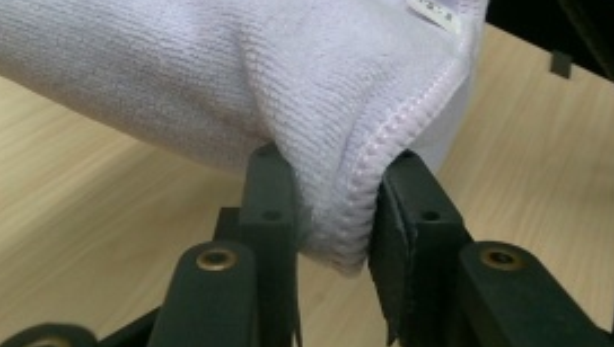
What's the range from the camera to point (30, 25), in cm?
9.8 cm
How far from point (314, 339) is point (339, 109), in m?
0.189 m
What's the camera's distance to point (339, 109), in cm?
9.7 cm
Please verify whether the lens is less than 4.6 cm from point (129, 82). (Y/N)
N
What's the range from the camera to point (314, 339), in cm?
25.8 cm
